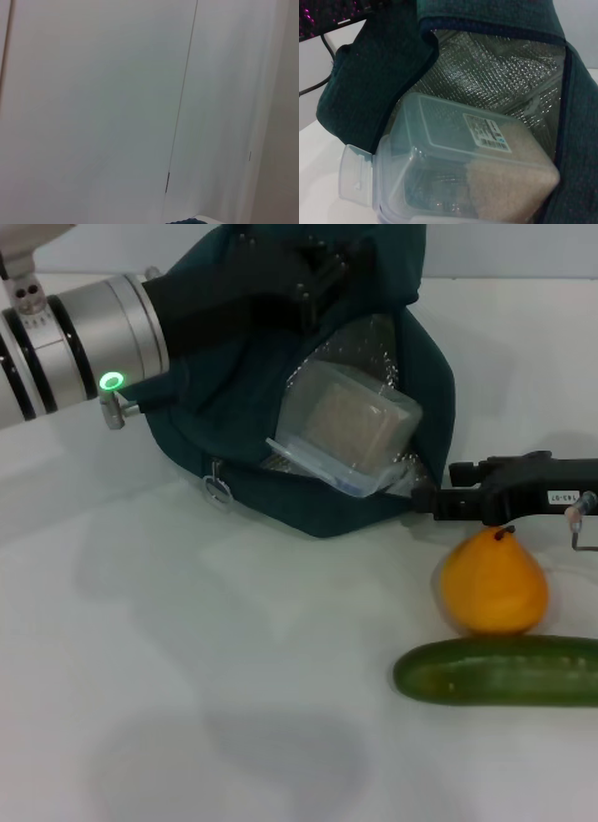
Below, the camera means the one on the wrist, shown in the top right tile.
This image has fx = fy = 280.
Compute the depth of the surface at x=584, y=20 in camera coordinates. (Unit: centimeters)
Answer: 31.4 cm
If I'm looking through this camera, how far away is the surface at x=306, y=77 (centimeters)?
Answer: 94.1 cm
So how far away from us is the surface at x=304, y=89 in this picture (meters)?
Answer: 0.947 m
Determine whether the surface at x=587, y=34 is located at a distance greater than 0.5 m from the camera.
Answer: no
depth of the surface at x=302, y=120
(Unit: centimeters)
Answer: 95.2 cm
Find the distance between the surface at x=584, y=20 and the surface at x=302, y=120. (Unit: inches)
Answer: 36.1 in
